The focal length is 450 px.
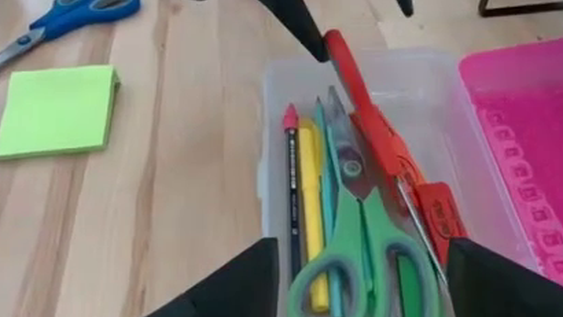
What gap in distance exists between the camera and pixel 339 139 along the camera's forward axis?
29.7 cm

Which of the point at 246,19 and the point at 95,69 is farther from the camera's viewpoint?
the point at 246,19

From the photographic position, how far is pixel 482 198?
9.66 inches

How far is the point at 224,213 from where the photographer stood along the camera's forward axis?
28.1 cm

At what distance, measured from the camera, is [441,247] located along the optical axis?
23.6cm

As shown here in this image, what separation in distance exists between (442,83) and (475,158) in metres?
0.076

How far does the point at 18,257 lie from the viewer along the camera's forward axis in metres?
0.273

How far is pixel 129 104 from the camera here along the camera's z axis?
1.161 feet

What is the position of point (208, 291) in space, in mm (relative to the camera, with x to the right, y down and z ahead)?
(-12, 23, 75)

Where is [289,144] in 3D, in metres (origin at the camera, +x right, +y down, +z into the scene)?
(0.006, -0.009, 0.301)

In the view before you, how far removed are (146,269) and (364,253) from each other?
0.411ft

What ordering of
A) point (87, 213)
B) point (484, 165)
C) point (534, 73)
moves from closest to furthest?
point (484, 165)
point (87, 213)
point (534, 73)

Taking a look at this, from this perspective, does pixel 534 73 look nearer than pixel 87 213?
No

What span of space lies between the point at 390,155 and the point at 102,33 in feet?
0.969

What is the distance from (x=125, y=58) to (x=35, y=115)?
0.091 meters

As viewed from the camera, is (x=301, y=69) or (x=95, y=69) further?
(x=95, y=69)

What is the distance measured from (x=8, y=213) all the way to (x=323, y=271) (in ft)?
0.677

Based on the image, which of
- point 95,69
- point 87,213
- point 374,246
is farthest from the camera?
point 95,69

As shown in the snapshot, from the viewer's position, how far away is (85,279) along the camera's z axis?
25.9 cm

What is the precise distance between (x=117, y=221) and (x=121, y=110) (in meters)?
0.103

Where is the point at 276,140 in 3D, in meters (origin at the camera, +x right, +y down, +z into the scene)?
(-0.002, -0.012, 0.315)

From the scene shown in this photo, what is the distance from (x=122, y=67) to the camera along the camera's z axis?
0.385 meters

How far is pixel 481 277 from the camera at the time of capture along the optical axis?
0.083 metres
